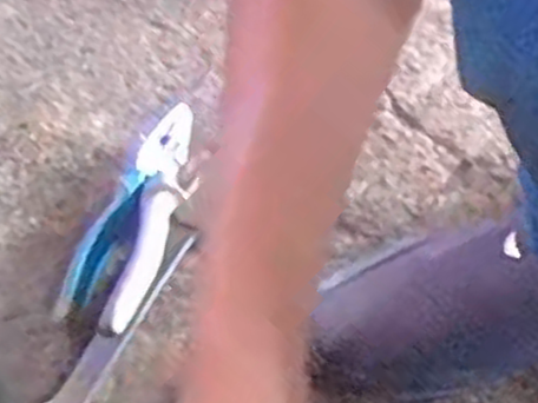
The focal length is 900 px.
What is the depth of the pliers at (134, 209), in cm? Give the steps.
Edges: (187, 104), (65, 322)
Actual size parallel to the image plane ~ 15.9 cm
Size in pixels = sqrt((187 - 65)**2 + (322 - 104)**2) = 250 px
Distance from the camera = focal length * actual size / size in pixels = 900 * 15.9 / 250 = 57.2 cm
